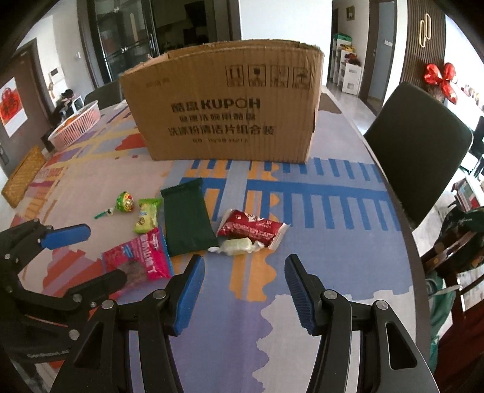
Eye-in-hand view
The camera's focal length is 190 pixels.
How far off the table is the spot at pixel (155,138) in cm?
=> About 4.4 cm.
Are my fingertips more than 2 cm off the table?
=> Yes.
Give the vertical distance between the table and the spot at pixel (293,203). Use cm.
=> About 0.0 cm.
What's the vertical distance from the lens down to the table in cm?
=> About 16.0 cm.
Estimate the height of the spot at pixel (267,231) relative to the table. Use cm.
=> About 1.7 cm.
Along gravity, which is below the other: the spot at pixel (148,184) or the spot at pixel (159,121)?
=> The spot at pixel (148,184).
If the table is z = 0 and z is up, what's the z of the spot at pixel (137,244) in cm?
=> About 1.7 cm.
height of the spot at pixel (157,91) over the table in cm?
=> About 11.4 cm.
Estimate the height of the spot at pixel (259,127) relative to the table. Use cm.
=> About 5.5 cm.
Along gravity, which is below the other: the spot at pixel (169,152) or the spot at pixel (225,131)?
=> The spot at pixel (169,152).
